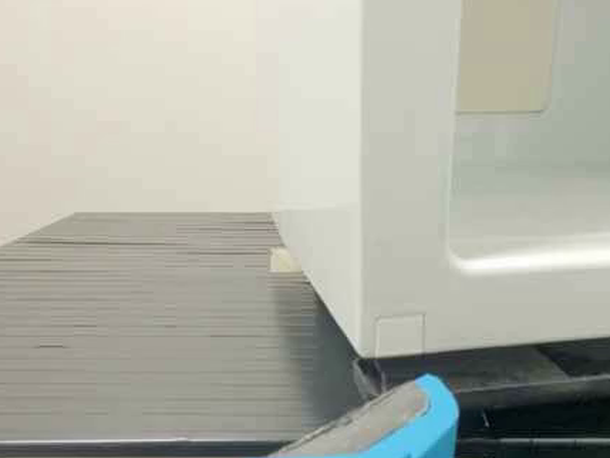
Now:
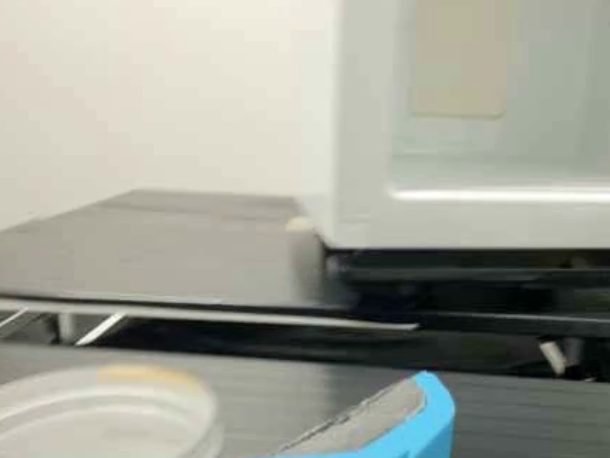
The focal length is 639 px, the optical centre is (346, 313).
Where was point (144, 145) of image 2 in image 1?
[81, 160]
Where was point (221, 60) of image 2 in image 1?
[168, 50]
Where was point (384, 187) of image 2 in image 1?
[442, 257]
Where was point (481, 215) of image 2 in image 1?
[594, 289]
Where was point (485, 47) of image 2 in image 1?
[527, 21]
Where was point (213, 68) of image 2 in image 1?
[160, 61]
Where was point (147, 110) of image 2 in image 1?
[81, 116]
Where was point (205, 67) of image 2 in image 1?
[149, 60]
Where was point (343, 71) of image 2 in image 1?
[376, 77]
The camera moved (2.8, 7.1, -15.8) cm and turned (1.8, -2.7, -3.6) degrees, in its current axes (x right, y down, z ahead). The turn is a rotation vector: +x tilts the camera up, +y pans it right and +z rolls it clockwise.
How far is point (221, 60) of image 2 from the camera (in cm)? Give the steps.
Same point in image 1: (168, 50)
Lens distortion: small
Without the rotation = (168, 50) rotated by (-1.8, 2.7, 3.6) degrees = (218, 67)
Shift in y = 67 - 60 = 7 px, too small to triangulate
Depth by eye ≈ 92.0 cm
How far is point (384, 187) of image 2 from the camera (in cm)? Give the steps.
Same point in image 1: (442, 257)
Lens distortion: small
Without the rotation = (442, 257) rotated by (-1.8, 2.7, 3.6) degrees = (476, 284)
Shift in y = 284 - 187 = 97 px
Pixels from centre = 284 - 313 = -29 px
Depth = (focal length * move down - pixels from centre * move ahead) / shift = (639 * 7.1 - (-29) * (-15.8)) / 97 = (4536.9 - 458.2) / 97 = 4078.7 / 97 = 42.0 cm
